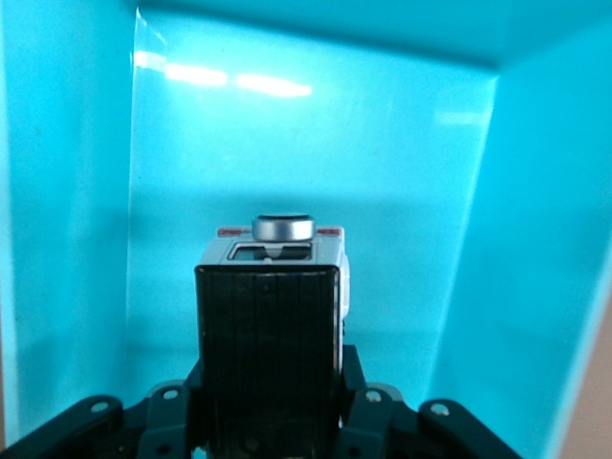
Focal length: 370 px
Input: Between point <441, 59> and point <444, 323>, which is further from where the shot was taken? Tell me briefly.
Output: Given point <444, 323> and point <441, 59>, the farther one from the lens is point <444, 323>.
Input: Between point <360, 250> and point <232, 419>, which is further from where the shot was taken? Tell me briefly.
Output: Given point <232, 419> and point <360, 250>, the farther one from the lens is point <360, 250>.
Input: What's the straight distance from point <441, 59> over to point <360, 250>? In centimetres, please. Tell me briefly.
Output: The actual distance between point <441, 59> and point <360, 250> is close to 12.7 centimetres.
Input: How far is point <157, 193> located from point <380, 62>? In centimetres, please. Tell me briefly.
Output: The distance of point <157, 193> from point <380, 62> is about 15.4 centimetres.
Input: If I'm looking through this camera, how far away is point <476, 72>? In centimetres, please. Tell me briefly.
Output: Point <476, 72> sits 22.7 centimetres from the camera.
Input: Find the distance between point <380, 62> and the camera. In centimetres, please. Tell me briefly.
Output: The z-distance from the camera to point <380, 62> is 21.9 centimetres.
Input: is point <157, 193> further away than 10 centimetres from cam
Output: yes
